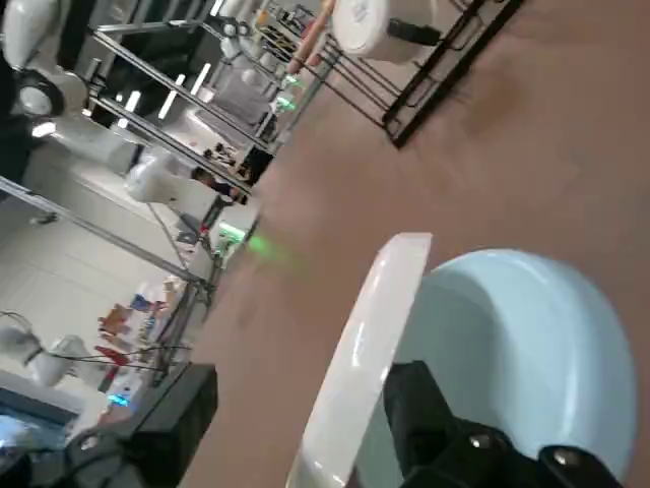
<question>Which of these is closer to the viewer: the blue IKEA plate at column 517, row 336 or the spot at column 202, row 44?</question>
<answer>Closer: the blue IKEA plate at column 517, row 336</answer>
